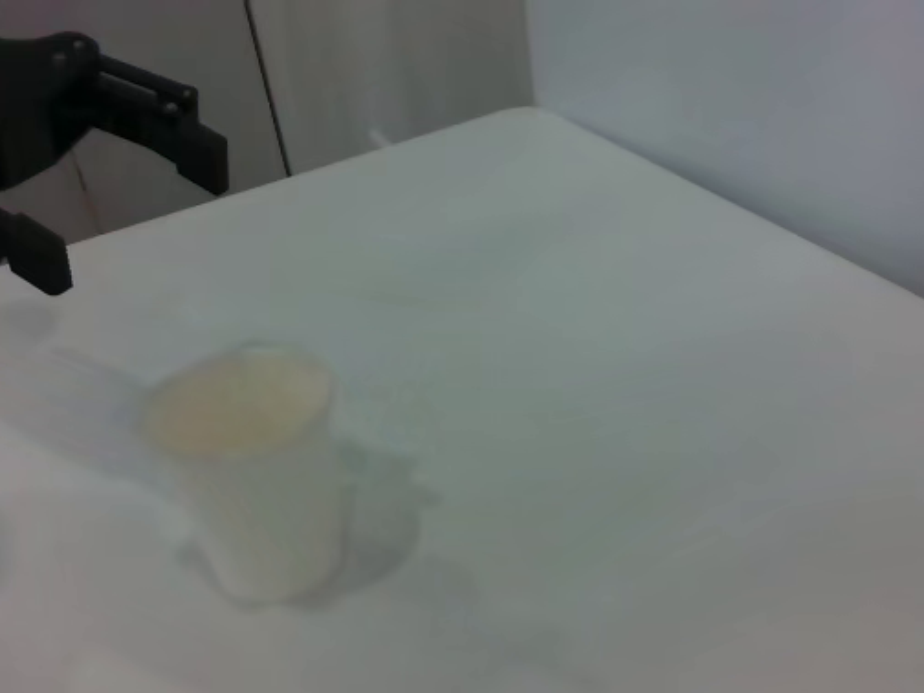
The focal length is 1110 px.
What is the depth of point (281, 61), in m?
2.126
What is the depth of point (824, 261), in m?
0.618
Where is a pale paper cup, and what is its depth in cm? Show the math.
Location: (281, 457)
Endpoints: (191, 509), (331, 439)
Size in the image = sqrt((331 - 191)^2 + (509 - 439)^2) = 157 px
True size: about 5.9 cm
Depth = focal length * true size / size in the image = 1110 * 5.9 / 157 = 41.7 cm
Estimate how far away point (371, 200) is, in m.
0.749
